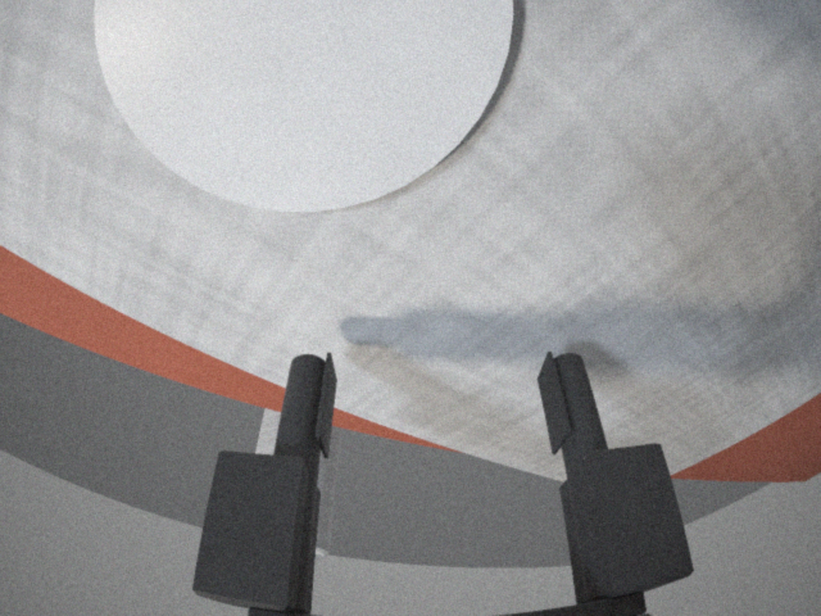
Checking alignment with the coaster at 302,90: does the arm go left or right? left
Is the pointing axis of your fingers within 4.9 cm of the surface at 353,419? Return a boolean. false
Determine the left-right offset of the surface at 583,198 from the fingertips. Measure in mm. right 35 mm
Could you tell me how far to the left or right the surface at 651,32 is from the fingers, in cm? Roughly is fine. right 4 cm
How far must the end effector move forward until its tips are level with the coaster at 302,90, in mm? roughly 10 mm
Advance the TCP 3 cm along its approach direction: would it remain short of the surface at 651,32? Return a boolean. false
